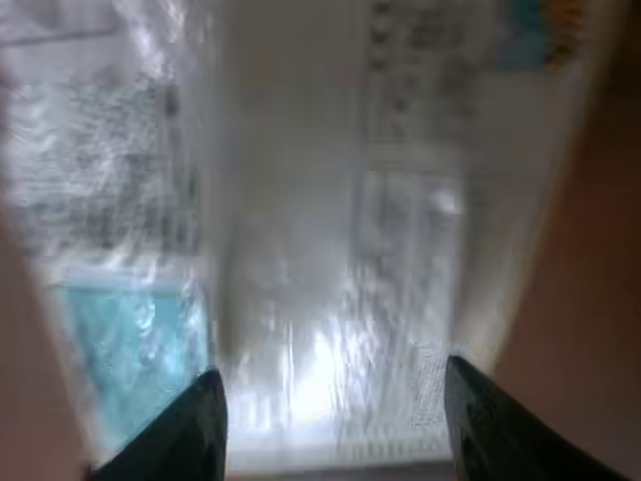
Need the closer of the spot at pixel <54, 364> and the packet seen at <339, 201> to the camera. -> packet seen at <339, 201>
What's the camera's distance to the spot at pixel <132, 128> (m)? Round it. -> 0.11
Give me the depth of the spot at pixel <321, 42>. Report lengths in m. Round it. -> 0.10
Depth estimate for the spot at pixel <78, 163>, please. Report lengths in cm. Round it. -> 12
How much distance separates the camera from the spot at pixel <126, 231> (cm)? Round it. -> 13
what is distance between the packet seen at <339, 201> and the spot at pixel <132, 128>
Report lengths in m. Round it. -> 0.06
